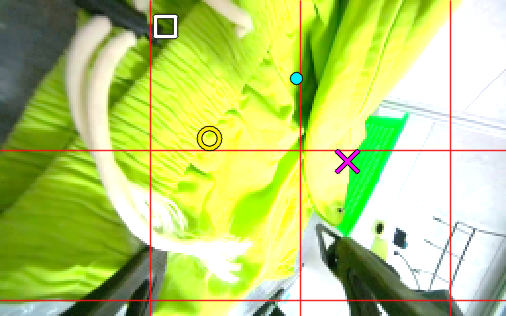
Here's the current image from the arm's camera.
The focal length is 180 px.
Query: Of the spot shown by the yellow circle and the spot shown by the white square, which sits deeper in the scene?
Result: Between the spot shown by the yellow circle and the spot shown by the white square, the object deeper in the scene is the spot shown by the yellow circle.
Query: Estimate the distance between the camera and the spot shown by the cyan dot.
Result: In this image, the depth of the spot shown by the cyan dot is roughly 15.6 centimeters.
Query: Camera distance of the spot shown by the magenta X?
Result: The camera sees the spot shown by the magenta X at a depth of 24.9 centimeters.
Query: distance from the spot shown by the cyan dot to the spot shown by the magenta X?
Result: Straight-line distance, the spot shown by the cyan dot to the spot shown by the magenta X: 15.1 centimeters.
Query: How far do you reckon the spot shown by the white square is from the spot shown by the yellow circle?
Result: The spot shown by the yellow circle lies at a distance from the spot shown by the white square of about 5.6 centimeters.
